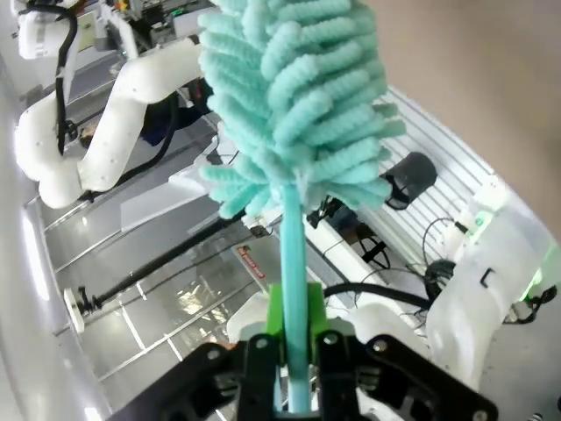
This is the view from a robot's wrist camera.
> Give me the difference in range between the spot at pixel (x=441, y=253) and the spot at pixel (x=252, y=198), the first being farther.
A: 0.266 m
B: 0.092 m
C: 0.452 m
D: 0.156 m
C
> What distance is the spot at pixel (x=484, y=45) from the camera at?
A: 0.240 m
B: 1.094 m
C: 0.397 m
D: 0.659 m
A
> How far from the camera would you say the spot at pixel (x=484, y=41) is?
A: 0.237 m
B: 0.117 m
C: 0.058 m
A
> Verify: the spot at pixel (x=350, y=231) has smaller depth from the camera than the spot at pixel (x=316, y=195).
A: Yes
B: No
B
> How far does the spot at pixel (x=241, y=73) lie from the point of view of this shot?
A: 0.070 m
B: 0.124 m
B
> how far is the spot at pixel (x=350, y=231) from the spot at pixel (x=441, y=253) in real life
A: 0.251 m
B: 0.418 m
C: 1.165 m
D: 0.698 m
A
